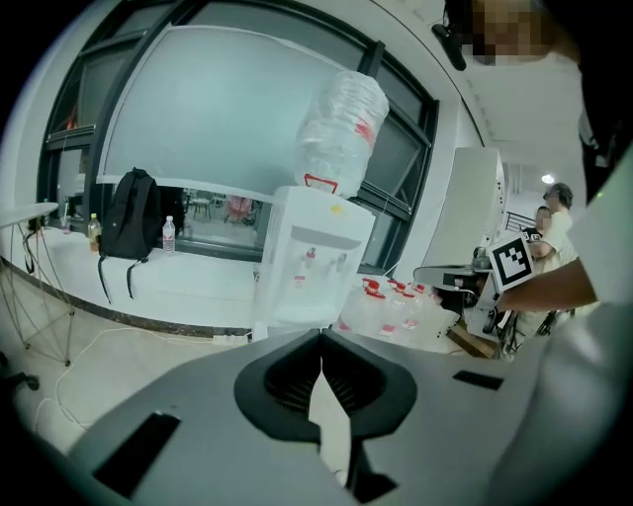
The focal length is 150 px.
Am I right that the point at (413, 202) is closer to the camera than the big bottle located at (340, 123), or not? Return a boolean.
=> False
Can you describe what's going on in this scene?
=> A gripper with black jaws points toward a white water dispenser with a large clear bottle on top, standing in front of a wide window. A black backpack and a couple of small bottles sit on the white ledge to the left, and more large containers with red parts are on the right. Several people are on the right side of the room, and the faces that would show are blurred.
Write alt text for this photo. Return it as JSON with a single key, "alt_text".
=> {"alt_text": "Fisheye view from a gripper of a white water dispenser by a window, with a black backpack on the ledge to the left and people on the right."}
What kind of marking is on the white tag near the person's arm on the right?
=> A black and white square-grid marker pattern
